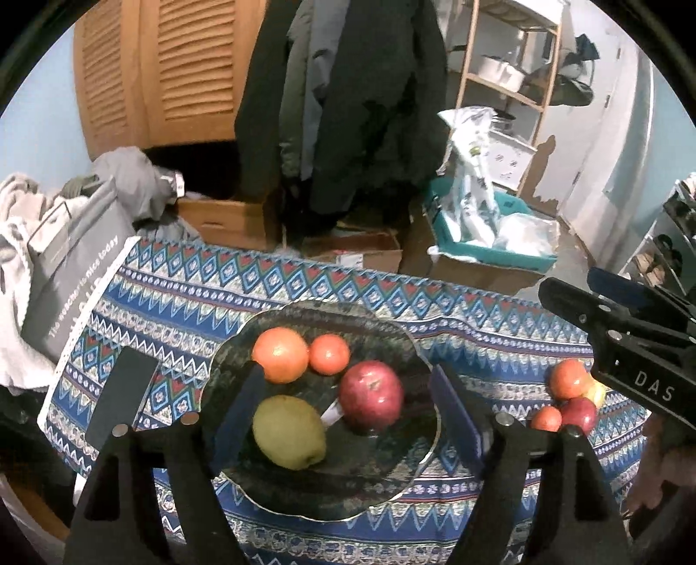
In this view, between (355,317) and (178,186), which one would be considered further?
(178,186)

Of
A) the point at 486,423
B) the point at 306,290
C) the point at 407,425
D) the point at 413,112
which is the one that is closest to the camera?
the point at 486,423

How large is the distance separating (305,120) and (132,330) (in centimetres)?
48.6

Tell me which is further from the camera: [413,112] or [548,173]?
[548,173]

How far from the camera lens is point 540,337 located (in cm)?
36.4

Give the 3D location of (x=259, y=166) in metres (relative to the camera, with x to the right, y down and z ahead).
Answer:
(-0.197, -0.287, 0.533)

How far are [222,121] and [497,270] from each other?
78.0 cm

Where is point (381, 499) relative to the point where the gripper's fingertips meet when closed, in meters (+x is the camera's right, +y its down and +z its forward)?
(0.031, 0.147, 0.051)

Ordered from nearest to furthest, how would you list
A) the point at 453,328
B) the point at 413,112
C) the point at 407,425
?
the point at 407,425
the point at 453,328
the point at 413,112

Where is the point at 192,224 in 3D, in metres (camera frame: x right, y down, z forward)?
(-0.527, -0.238, 0.789)

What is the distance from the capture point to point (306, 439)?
0.21 meters

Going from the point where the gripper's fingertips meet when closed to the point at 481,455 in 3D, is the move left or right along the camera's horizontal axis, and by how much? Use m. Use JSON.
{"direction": "right", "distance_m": 0.042}

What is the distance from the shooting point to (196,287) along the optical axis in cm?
35.8

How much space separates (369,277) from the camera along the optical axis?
387mm

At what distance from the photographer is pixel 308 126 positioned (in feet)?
1.49

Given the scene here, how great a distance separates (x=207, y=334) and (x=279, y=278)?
0.13 m

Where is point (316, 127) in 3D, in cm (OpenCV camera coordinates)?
(-5.9, -33.0, 45.6)

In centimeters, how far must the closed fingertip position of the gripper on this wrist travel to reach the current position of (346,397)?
13.5

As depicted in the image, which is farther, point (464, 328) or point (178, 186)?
point (178, 186)

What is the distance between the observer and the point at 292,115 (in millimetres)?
446

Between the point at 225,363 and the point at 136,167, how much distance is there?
631mm

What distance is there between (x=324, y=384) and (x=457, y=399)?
0.23 m

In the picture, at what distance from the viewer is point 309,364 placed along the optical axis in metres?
0.31

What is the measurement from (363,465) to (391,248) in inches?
24.66

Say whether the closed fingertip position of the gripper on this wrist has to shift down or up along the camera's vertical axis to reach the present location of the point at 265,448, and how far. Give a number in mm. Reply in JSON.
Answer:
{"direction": "down", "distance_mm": 106}

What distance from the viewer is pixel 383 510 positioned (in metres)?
0.21

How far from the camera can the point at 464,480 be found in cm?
21.3
